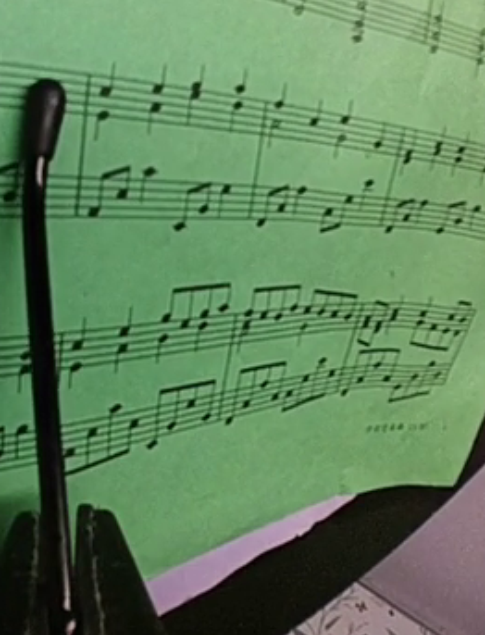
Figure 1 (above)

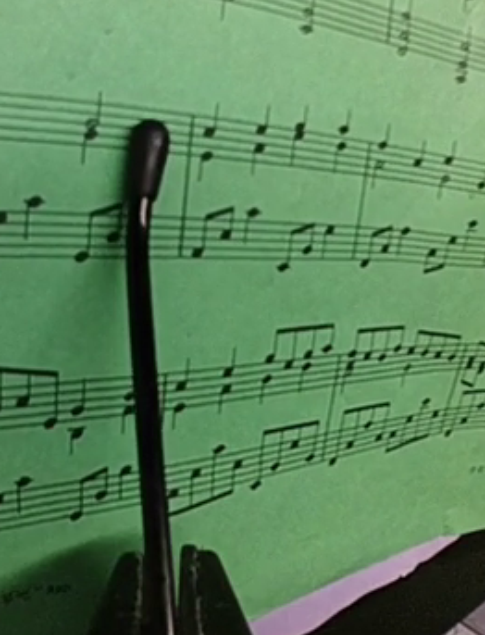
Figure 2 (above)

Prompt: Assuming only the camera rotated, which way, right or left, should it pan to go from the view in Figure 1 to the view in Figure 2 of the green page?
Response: Left.

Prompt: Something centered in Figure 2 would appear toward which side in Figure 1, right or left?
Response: Left.

